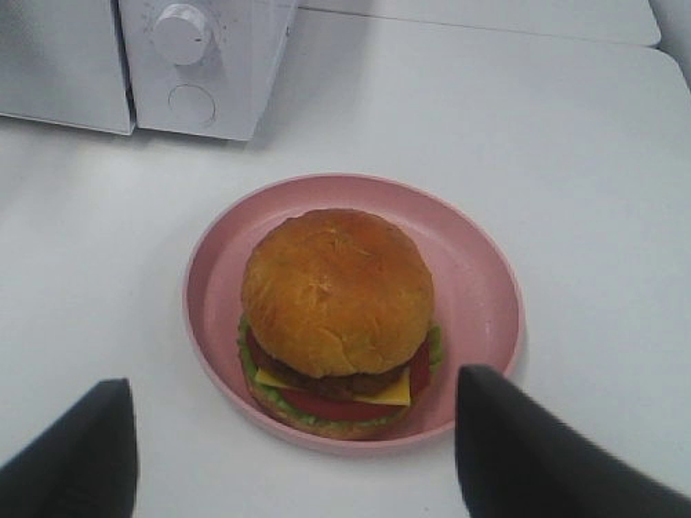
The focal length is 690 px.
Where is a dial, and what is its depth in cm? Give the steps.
Position in the image: (181, 30)
Edge pixels: (169, 60), (196, 7)
Size in pixels = √((196 − 169)² + (60 − 7)²) = 59 px
True size ≈ 3.9 cm
Depth = focal length × true size / size in pixels = 690 × 3.9 / 59 = 45.6 cm
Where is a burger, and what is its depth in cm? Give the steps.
Position in the image: (339, 353)
Edge pixels: (340, 208), (340, 438)
Size in pixels = 438 − 208 = 230 px
True size ≈ 12.2 cm
Depth = focal length × true size / size in pixels = 690 × 12.2 / 230 = 36.6 cm
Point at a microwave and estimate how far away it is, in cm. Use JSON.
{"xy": [116, 33], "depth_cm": 48.2}
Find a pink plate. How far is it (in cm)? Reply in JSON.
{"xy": [477, 313], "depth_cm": 43.6}
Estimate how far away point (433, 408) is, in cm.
39.1
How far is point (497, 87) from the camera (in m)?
0.625
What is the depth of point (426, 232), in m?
0.483
